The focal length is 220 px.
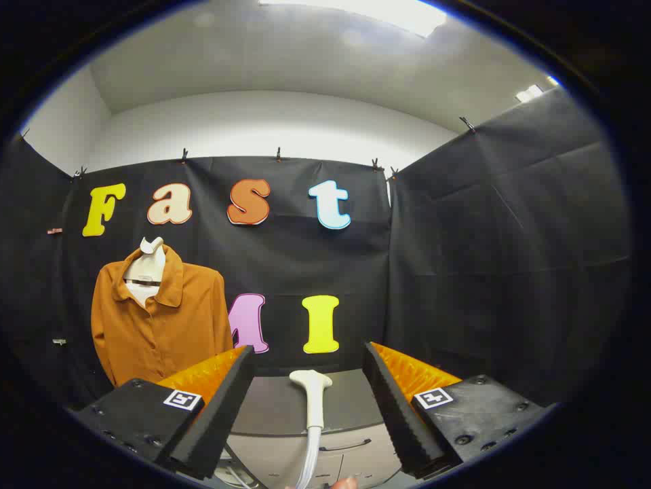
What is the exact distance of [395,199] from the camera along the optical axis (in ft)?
3.932

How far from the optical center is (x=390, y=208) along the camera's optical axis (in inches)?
47.37

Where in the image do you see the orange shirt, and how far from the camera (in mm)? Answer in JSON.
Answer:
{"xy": [161, 326], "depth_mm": 393}

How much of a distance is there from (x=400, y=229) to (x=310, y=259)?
1.691 ft

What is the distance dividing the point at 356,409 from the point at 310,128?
5.479 ft

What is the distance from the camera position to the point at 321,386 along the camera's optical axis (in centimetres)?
41.6

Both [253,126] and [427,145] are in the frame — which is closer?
[253,126]

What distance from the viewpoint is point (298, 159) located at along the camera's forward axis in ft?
3.621

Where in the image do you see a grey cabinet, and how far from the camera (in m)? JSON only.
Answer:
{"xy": [286, 407], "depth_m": 0.371}

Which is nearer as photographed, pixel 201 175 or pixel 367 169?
pixel 201 175

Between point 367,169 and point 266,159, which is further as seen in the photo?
point 367,169

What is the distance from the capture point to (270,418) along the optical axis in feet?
1.047

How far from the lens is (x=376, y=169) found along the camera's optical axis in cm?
125.7

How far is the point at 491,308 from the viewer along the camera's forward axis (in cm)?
59.7

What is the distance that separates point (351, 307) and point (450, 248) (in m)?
0.554

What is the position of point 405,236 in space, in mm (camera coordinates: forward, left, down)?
(1099, -416, -53)

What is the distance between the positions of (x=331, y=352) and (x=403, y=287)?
513mm

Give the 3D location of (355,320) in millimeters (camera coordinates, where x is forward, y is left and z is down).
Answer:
(1023, -152, 422)

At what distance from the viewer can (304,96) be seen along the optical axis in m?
1.462
